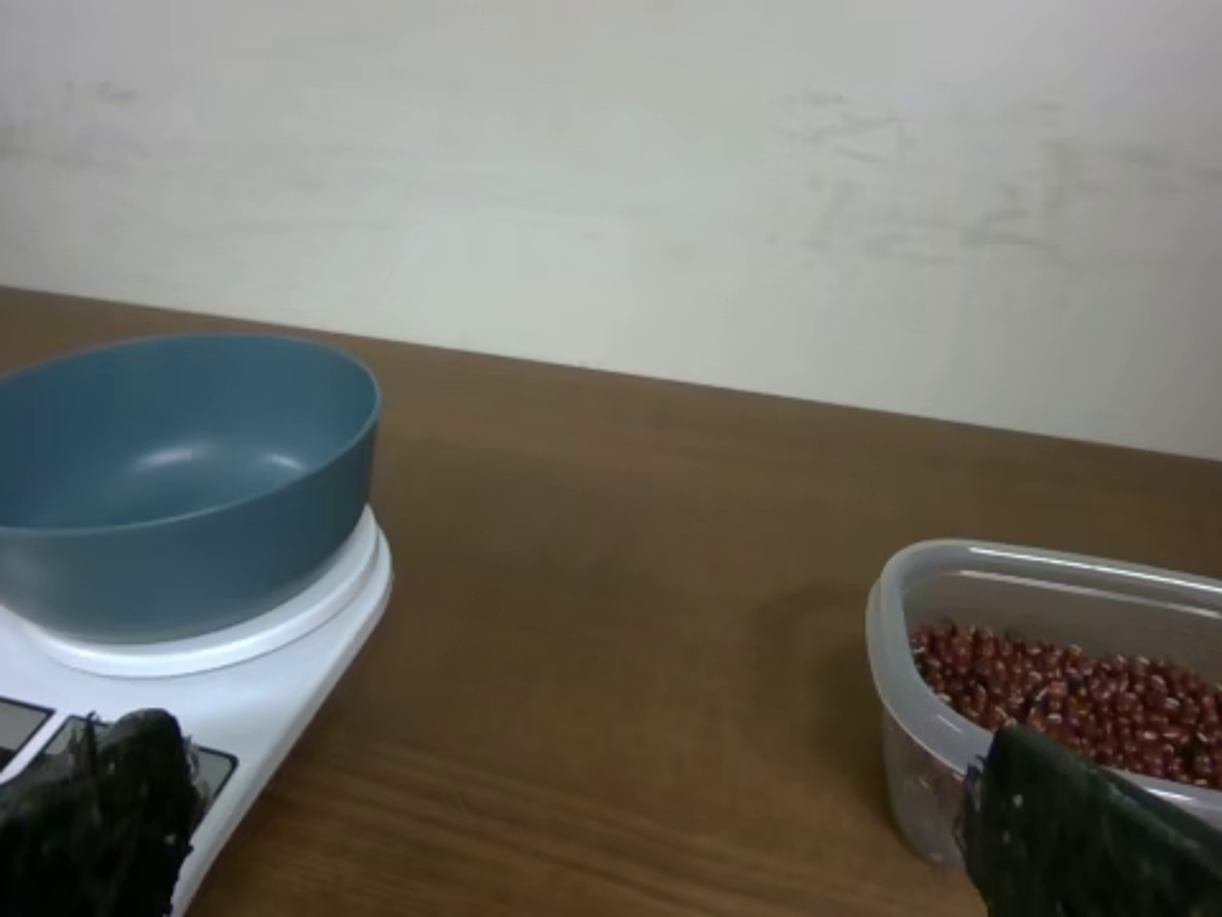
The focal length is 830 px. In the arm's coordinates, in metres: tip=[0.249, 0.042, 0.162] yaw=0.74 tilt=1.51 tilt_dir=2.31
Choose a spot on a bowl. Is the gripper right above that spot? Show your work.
Bowl: pixel (136, 482)
Where the gripper would land: below the picture
Gap right in the picture ≈ -0.210 m
Gap up in the picture ≈ 0.264 m
Picture right, in the arm's axes = (cos(yaw), sin(yaw)) = (cos(0.74), sin(0.74)) = (0.738, 0.674)
Picture up, in the arm's axes = (-sin(yaw), cos(yaw)) = (-0.674, 0.738)
Move = gap right * picture right + gap up * picture up = -0.210 * (0.738, 0.674) + 0.264 * (-0.674, 0.738) = (-0.333, 0.053) m
Target = tip + move = (0.249, 0.042) + (-0.333, 0.053) = (-0.084, 0.095) m
Distance to move = sqrt((-0.333)^2 + 0.053^2) = 0.337 m
Lined up (within 0.02 m)? 0.337 >= 0.02, so no
